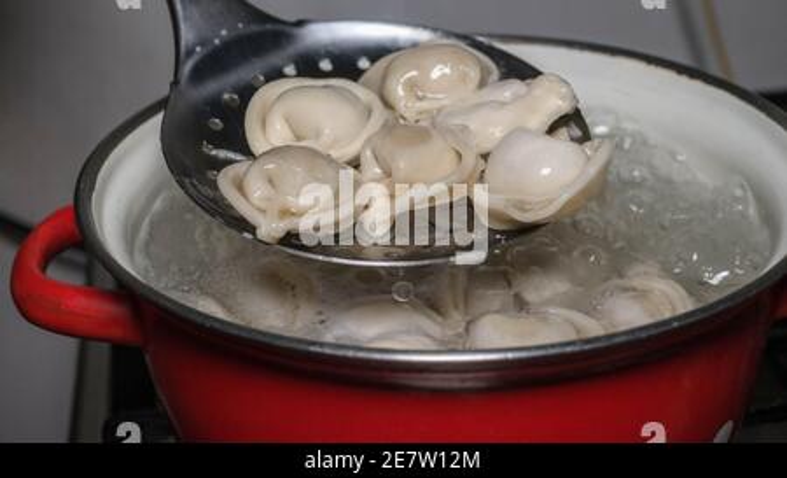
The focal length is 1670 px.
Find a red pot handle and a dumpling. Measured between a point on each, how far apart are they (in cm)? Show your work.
Red pot handle: pixel (67, 296), depth ≈ 44.7 cm
Dumpling: pixel (541, 179), depth ≈ 45.9 cm
Difference across the image ≈ 13.2 cm
Depth difference = 45.9 - 44.7 = 1.2 cm
Distance = sqrt(difference across the image^2 + depth difference^2) = sqrt(13.2^2 + 1.2^2) = 13.3 cm
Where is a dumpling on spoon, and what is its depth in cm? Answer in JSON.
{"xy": [509, 109], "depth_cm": 48.2}
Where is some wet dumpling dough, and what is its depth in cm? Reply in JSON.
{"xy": [313, 116], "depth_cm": 48.7}
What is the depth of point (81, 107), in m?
0.603
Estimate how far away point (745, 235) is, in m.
0.491
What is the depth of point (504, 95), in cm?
49.0
